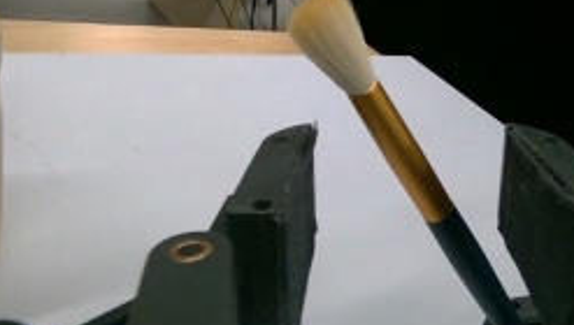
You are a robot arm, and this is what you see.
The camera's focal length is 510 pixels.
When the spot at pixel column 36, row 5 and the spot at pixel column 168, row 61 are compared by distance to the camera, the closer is the spot at pixel column 168, row 61.
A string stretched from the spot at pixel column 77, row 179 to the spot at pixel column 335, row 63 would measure 0.234 metres.
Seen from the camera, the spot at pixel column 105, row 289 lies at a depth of 0.237 metres.
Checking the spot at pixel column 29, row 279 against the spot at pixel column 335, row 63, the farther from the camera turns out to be the spot at pixel column 29, row 279.
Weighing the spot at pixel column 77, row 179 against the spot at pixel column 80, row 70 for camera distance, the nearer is the spot at pixel column 77, row 179.
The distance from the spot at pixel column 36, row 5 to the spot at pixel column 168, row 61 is 1.571 metres.
